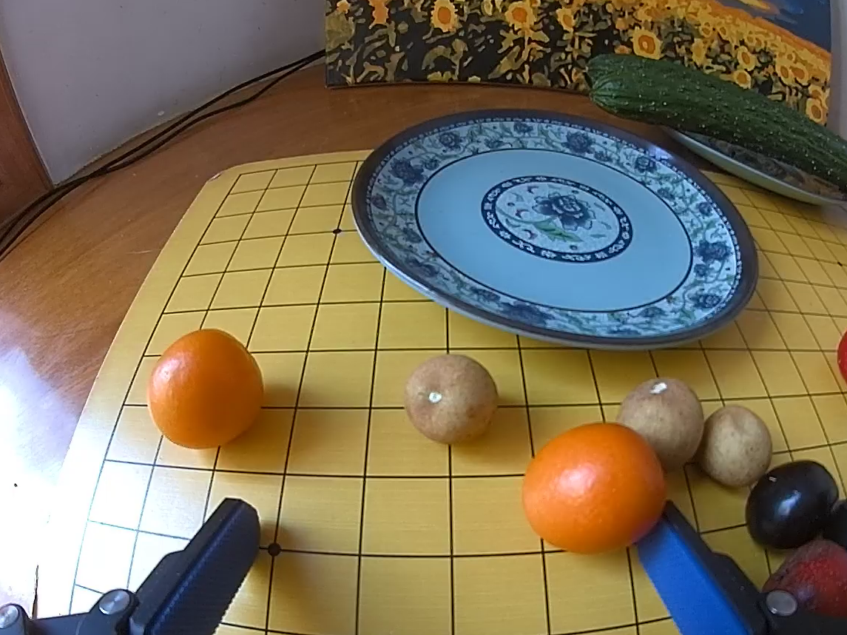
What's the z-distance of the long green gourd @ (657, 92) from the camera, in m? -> 0.203m
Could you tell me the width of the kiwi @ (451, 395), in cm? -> 2.4cm
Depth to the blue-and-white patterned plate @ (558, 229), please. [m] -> 0.178m
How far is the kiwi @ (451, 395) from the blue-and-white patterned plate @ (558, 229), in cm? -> 10.5cm
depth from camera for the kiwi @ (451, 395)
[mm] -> 110mm
